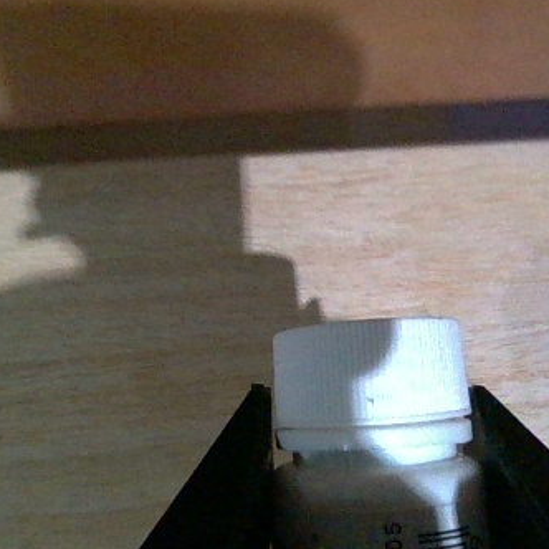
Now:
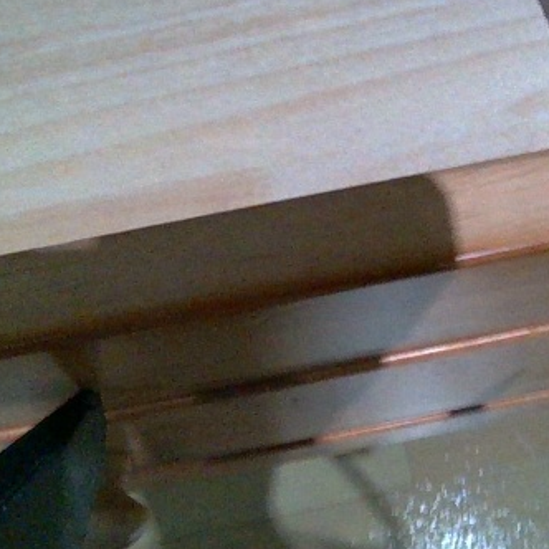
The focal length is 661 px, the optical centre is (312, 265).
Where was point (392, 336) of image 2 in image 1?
out of view
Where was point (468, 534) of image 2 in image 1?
out of view
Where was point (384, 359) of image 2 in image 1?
out of view
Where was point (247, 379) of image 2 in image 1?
out of view
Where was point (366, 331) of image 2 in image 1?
out of view
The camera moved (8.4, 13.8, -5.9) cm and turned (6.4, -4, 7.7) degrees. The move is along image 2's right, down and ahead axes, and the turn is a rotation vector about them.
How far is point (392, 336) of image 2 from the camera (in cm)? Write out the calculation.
Same point in image 1: out of view, so can't triangulate
Depth by eye ≈ 10.4 cm
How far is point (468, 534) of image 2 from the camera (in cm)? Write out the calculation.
Same point in image 1: out of view, so can't triangulate
Depth by eye ≈ 53.8 cm
